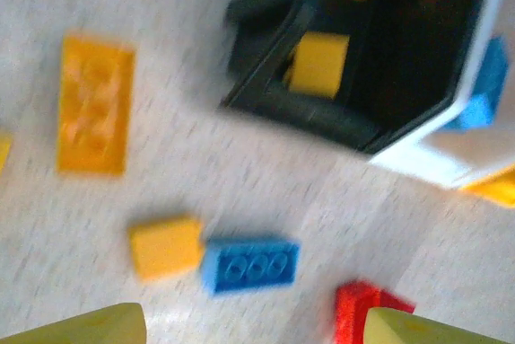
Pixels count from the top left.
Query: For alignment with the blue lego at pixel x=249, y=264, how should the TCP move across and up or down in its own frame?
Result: left: 0.003 m, down: 0.071 m
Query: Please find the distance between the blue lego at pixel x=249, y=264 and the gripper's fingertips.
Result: approximately 0.136 m
